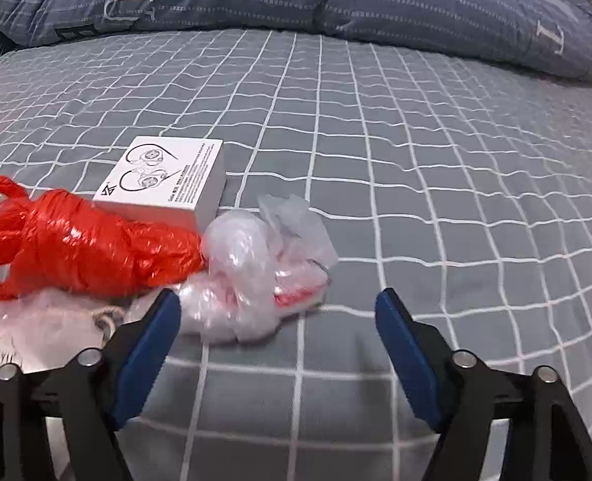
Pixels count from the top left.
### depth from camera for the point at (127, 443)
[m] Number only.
0.116

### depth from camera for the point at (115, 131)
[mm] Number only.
280

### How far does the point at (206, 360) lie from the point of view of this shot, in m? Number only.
0.150

